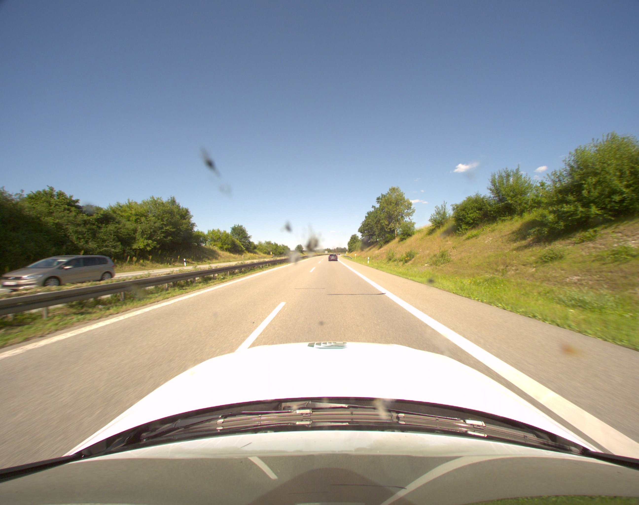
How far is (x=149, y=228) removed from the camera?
103 ft

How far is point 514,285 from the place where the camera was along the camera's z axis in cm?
1070

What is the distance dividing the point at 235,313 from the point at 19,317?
14.7 ft

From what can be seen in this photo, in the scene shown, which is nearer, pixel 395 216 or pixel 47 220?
pixel 47 220

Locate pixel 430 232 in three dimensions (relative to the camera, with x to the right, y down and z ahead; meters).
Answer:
(14.85, -2.58, 33.29)

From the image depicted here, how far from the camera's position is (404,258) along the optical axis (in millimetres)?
27510

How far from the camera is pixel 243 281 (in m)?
12.7

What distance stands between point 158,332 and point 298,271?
563 inches

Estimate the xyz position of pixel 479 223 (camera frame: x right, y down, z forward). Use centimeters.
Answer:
(1451, -256, 2227)

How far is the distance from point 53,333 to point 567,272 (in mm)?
15670

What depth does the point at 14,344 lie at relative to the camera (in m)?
4.03

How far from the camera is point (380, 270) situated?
20.1m

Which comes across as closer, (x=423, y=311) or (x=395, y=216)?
(x=423, y=311)

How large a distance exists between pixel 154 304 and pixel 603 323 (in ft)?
34.8

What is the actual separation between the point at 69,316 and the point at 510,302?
11.1 metres

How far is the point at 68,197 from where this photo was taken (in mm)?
24550

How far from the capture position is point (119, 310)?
6.26 m

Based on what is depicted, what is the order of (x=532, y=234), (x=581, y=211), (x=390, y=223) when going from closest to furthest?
1. (x=581, y=211)
2. (x=532, y=234)
3. (x=390, y=223)

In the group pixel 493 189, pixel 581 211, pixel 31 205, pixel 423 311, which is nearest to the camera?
pixel 423 311

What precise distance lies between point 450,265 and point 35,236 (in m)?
32.7

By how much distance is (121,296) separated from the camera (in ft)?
24.4

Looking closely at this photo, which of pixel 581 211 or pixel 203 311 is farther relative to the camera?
pixel 581 211

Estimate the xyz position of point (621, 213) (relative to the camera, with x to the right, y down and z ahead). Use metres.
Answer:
(13.48, -1.68, 10.84)
